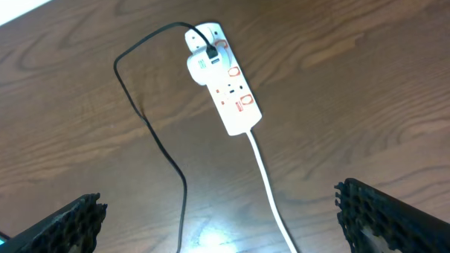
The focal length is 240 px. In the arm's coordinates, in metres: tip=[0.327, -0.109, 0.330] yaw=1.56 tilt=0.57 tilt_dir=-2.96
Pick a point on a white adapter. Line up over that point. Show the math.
White adapter: pixel (216, 73)
Going straight down, the gripper lands at: (234, 162)
Error right in the picture ≈ -0.026 m
Error up in the picture ≈ 0.146 m
Picture right, in the arm's axes = (cos(yaw), sin(yaw)) = (cos(1.56), sin(1.56)) = (0.011, 1.000)
Picture up, in the arm's axes = (-sin(yaw), cos(yaw)) = (-1.000, 0.011)
Move = error right × picture right + error up × picture up = -0.026 × (0.011, 1.000) + 0.146 × (-1.000, 0.011) = (-0.146, -0.024) m
Target = tip + move = (0.327, -0.109) + (-0.146, -0.024) = (0.181, -0.133) m
Distance to move = √((-0.146)² + (-0.024)²) = 0.148 m
Lined up before moving (within 0.02 m)? 0.148 ≥ 0.02, so no
